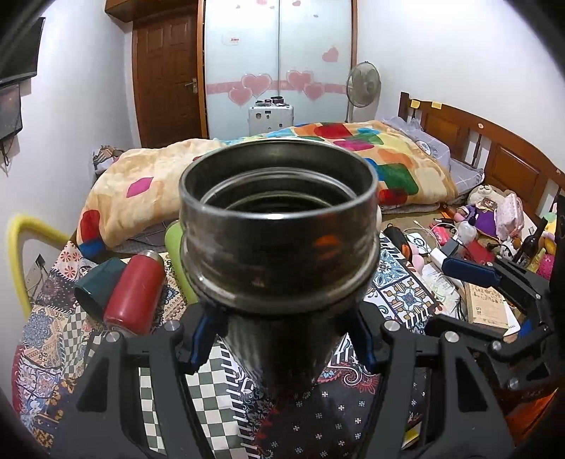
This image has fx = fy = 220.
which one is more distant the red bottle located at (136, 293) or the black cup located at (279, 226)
From the camera's viewpoint, the farther of the red bottle located at (136, 293) and the black cup located at (279, 226) is the red bottle.
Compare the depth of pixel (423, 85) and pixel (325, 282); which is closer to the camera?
Between pixel (423, 85) and pixel (325, 282), the lens is nearest to pixel (325, 282).
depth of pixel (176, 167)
Pixel (176, 167) sits 577 mm from the camera.
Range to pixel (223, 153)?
Seen from the camera, pixel (223, 153) lies at a depth of 86 mm.
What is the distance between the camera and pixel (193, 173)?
As far as I can tell, pixel (193, 173) is 72 mm from the camera.
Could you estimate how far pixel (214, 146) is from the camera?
Pixel (214, 146) sits 914 mm from the camera.
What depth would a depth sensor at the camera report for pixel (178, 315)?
Pixel (178, 315) is at a depth of 238 mm.
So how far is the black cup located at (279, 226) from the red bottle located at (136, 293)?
The red bottle located at (136, 293) lies at a distance from the black cup located at (279, 226) of about 240 mm.
